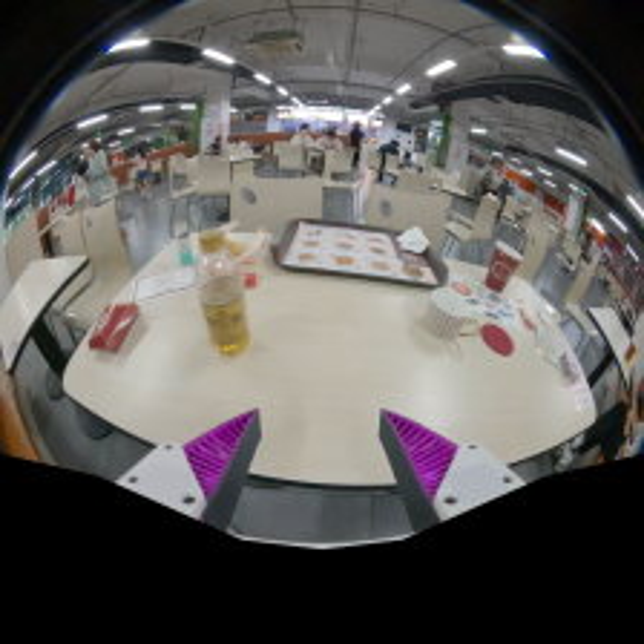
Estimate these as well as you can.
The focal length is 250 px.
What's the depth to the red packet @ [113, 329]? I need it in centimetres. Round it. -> Approx. 30 centimetres
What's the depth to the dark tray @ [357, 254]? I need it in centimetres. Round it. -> Approx. 60 centimetres
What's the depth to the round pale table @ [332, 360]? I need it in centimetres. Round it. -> Approx. 36 centimetres
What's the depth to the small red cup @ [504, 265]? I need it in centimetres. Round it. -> Approx. 51 centimetres
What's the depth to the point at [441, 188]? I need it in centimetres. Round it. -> Approx. 153 centimetres
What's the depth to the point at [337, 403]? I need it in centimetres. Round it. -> Approx. 31 centimetres
